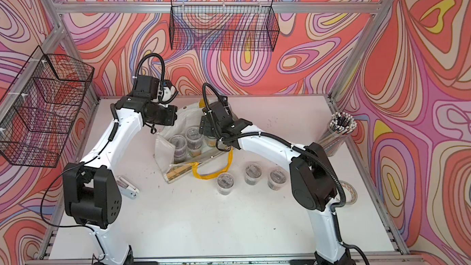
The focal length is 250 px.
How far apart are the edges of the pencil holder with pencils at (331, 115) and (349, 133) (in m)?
0.086
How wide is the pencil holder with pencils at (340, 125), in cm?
10.3
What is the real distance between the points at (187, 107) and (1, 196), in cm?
59.9
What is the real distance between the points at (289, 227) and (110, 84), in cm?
98.0
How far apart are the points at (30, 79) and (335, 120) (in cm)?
101.2
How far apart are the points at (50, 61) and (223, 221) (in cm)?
79.9
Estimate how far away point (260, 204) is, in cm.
88.7
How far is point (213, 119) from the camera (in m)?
0.754
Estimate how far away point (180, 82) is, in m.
1.195
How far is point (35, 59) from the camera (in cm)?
80.6
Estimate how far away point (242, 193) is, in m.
0.916
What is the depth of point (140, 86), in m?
0.690
